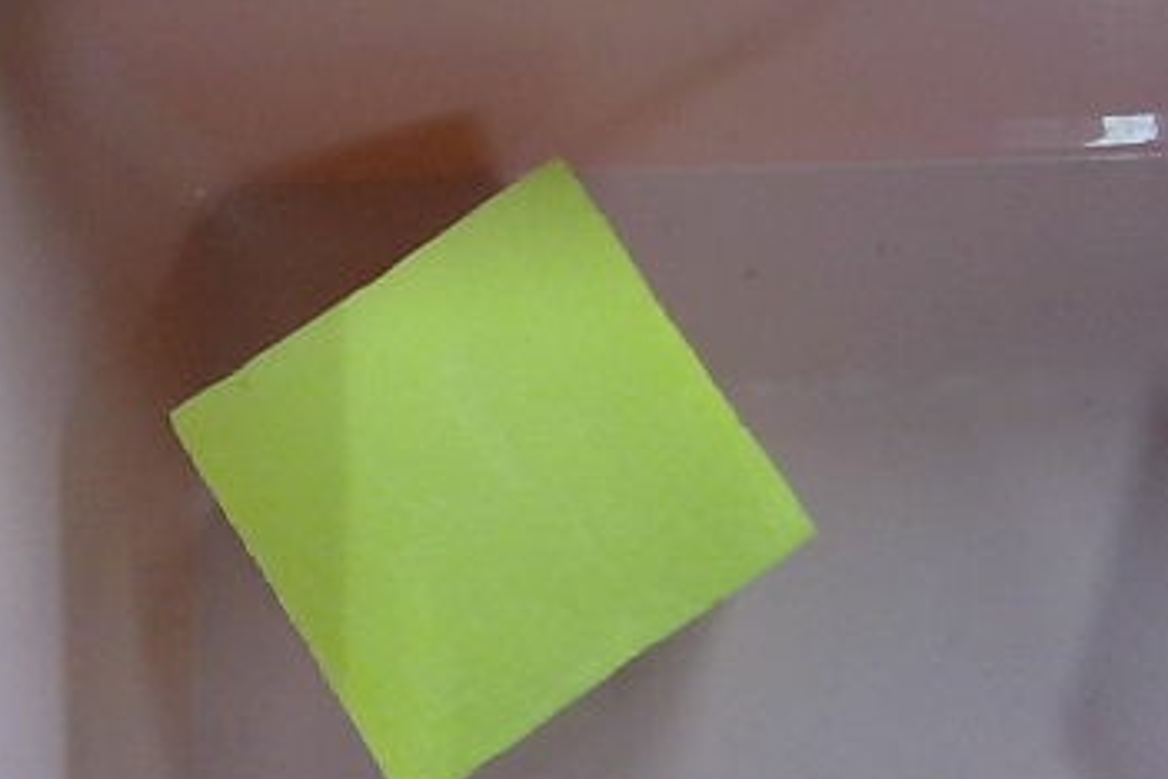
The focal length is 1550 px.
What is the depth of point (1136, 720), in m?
0.26
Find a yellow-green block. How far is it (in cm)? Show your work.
Location: (490, 477)
Edge pixels: (290, 614), (691, 346)
Span in the image = sqrt((691 - 290)^2 + (614 - 346)^2) = 482 px
Actual span ≈ 6.3 cm
Depth = focal length * actual span / span in the image = 1550 * 6.3 / 482 = 20.3 cm
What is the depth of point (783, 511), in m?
0.20
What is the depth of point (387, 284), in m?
0.21
